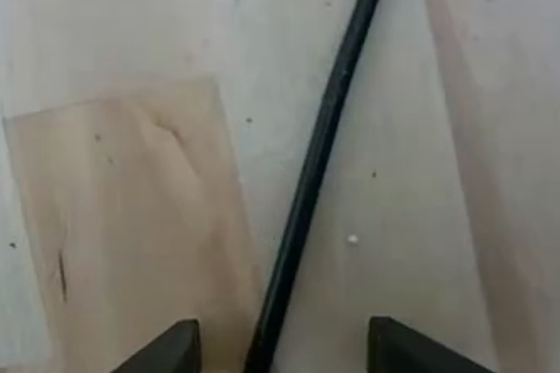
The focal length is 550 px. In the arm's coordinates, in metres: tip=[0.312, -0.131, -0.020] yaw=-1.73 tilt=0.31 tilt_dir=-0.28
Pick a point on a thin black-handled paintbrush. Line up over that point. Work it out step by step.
Thin black-handled paintbrush: pixel (306, 223)
Going straight down, the gripper lands at: (284, 339)
Error right in the image ≈ 0.003 m
Error up in the image ≈ 0.023 m
Image right, in the arm's axes = (cos(yaw), sin(yaw)) = (cos(-1.73), sin(-1.73)) = (-0.159, -0.987)
Image up, in the arm's axes = (-sin(yaw), cos(yaw)) = (0.987, -0.159)
Move = error right * image right + error up * image up = 0.003 * (-0.159, -0.987) + 0.023 * (0.987, -0.159) = (0.022, -0.007) m
Target = tip + move = (0.312, -0.131) + (0.022, -0.007) = (0.334, -0.138) m
Distance to move = sqrt(0.022^2 + (-0.007)^2) = 0.023 m
Lined up already (within 0.02 m)? 0.023 >= 0.02, so no
